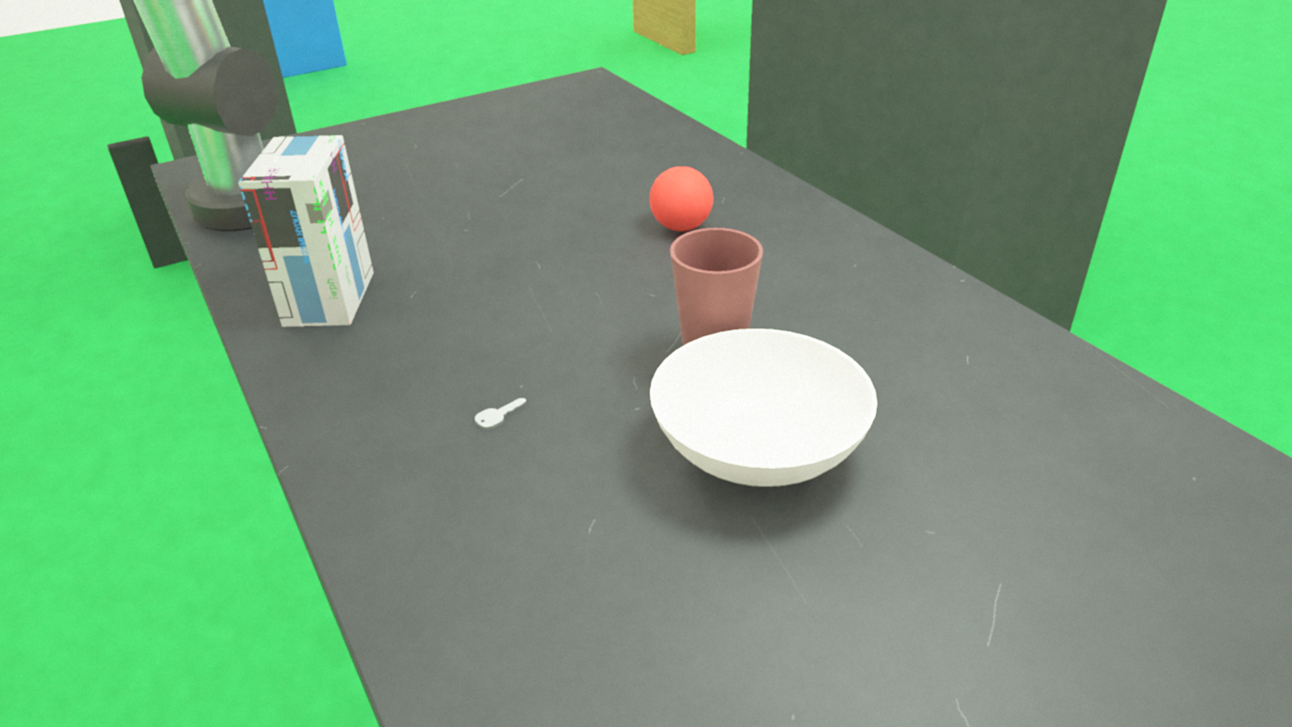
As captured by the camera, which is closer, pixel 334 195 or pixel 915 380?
pixel 915 380

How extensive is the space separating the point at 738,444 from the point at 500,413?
0.670 feet

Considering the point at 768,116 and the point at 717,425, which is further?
the point at 768,116

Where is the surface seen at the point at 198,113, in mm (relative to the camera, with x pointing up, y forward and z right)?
(271, 1012, -484)

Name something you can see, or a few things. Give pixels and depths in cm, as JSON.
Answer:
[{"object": "bowl", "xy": [762, 405], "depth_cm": 79.4}, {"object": "box", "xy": [308, 230], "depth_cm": 85.8}]

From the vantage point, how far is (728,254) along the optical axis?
838 millimetres

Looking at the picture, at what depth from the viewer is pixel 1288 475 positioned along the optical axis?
0.718 metres

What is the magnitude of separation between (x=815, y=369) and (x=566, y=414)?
21.4cm

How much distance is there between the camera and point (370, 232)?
107.6 cm

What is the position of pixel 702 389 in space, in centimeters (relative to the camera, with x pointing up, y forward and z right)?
(-2.2, 78.9, 4.8)

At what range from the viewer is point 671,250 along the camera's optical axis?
2.628 ft

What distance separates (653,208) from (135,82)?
11.388 feet

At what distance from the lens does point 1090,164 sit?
1.820 meters

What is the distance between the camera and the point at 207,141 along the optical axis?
104.7 centimetres

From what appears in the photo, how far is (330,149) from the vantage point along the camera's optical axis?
2.890 ft

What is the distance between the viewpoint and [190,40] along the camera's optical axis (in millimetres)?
975

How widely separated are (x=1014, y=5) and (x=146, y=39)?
1.774 meters

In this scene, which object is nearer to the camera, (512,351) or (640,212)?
(512,351)
